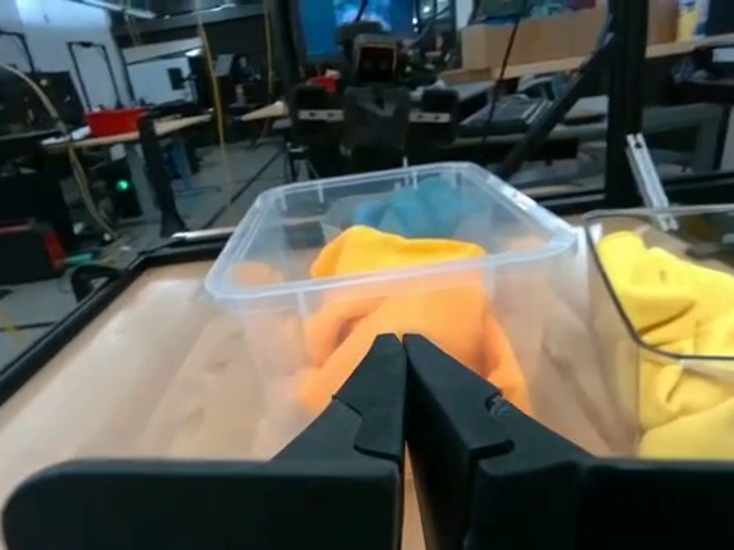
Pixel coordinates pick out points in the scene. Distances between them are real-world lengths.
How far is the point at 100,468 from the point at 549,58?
8.509 feet

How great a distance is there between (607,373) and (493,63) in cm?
205.2

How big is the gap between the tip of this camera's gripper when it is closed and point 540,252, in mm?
141

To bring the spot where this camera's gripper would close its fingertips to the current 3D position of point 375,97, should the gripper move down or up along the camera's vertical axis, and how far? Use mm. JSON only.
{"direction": "up", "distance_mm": 216}

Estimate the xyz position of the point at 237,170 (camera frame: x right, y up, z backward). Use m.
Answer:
(-1.431, 1.156, -5.459)

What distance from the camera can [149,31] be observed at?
16.961 feet

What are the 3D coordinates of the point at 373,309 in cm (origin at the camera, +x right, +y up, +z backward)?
(0.3, -1.7, -24.3)

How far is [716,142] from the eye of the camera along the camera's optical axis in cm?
276.0

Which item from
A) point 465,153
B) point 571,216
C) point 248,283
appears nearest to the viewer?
point 248,283

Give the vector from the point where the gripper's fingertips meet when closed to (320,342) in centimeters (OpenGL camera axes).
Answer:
(-3.1, -1.3, -13.3)

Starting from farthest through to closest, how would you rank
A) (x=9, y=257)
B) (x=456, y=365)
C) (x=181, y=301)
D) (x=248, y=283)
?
1. (x=9, y=257)
2. (x=181, y=301)
3. (x=248, y=283)
4. (x=456, y=365)

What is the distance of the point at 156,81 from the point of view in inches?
203.32

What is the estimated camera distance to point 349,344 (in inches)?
9.67

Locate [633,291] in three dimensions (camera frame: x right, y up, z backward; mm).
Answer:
(165, -10, -309)

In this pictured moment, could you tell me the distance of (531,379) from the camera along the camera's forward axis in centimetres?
28.6

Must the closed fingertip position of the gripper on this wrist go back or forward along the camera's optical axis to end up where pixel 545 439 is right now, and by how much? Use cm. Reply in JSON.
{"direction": "back", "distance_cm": 4.7}

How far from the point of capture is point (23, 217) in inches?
153.17

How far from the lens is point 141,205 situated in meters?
4.89

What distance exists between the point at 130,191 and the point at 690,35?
181.02 inches

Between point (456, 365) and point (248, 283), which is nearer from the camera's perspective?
point (456, 365)

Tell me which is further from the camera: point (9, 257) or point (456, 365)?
point (9, 257)

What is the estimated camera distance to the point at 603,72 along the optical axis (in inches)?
27.19

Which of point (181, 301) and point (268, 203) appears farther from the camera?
point (181, 301)

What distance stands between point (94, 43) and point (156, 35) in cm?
64.9

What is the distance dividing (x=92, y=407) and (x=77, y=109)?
5220 mm

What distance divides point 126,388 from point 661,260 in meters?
0.46

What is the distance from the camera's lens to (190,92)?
5.22 metres
